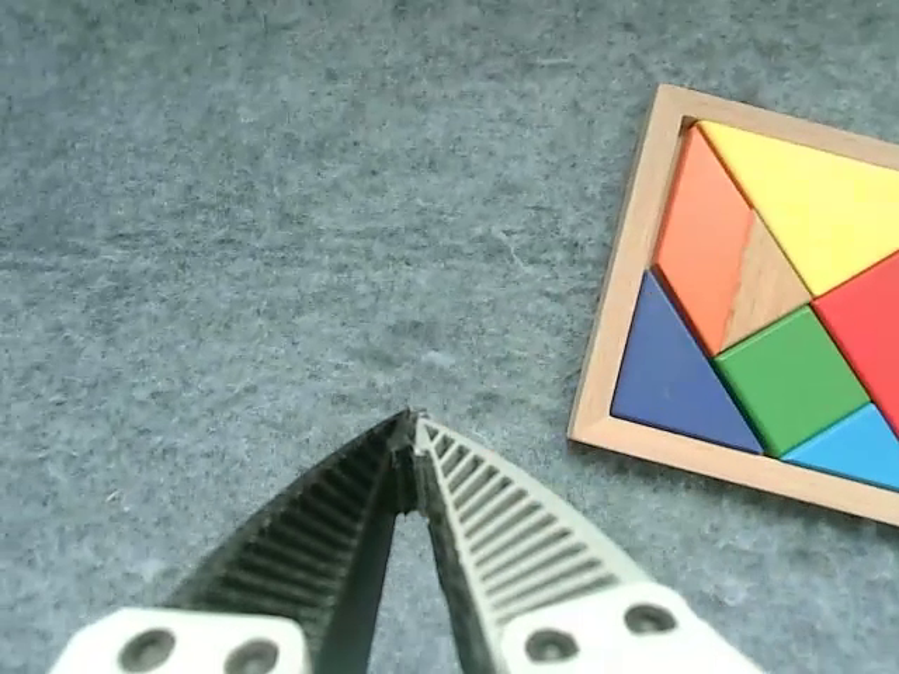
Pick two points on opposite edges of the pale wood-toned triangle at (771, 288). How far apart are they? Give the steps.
Real span ≈ 2.2 cm
Edges: (738, 280), (809, 297)
Span in the image = √((809 − 738)² + (297 − 280)²) = 73 px
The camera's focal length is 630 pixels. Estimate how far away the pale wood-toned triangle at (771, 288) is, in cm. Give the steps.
Distance from the camera = focal length × real span / span in the image = 630 × 2.2 / 73 = 19.0 cm
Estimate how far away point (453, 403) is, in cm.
20.1
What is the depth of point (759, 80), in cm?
21.9
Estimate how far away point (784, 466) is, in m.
0.192
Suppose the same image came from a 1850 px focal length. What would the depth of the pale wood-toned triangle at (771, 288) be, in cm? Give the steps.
Distance from the camera = focal length × real span / span in the image = 1850 × 2.2 / 73 = 55.8 cm
